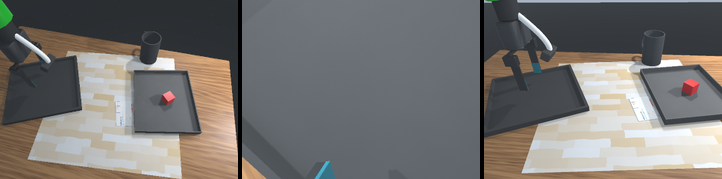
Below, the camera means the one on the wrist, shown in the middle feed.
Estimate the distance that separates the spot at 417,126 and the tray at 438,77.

The distance is about 2.9 cm.

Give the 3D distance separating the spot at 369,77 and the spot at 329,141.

4.6 cm or so.

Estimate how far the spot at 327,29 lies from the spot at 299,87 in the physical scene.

Roughly 3.4 cm.

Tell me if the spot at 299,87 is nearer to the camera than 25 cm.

yes

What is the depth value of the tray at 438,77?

I'd say 10.3 cm.

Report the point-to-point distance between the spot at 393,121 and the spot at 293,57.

Roughly 5.7 cm.

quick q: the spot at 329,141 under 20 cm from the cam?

yes

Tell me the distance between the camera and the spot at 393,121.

About 11.6 cm.

